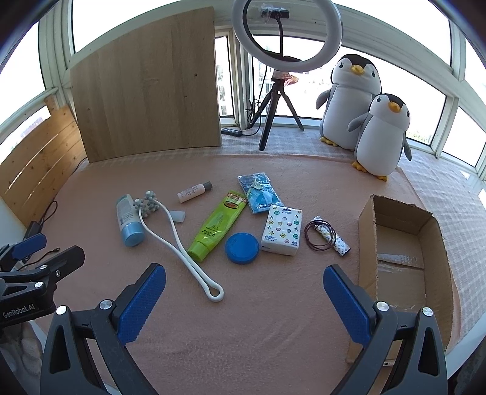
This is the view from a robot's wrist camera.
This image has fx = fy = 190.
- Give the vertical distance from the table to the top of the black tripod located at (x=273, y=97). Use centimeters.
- 16.8 cm
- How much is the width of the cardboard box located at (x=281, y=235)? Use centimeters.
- 5.3 cm
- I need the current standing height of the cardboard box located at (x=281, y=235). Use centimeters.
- 2.8 cm
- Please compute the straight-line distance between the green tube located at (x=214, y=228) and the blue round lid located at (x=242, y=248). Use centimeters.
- 5.7 cm
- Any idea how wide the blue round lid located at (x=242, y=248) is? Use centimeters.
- 5.0 cm
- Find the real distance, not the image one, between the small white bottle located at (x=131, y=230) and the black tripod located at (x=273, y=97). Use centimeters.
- 44.1 cm
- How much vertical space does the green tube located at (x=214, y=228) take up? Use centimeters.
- 2.4 cm
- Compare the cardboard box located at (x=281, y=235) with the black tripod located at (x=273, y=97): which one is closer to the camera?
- the cardboard box
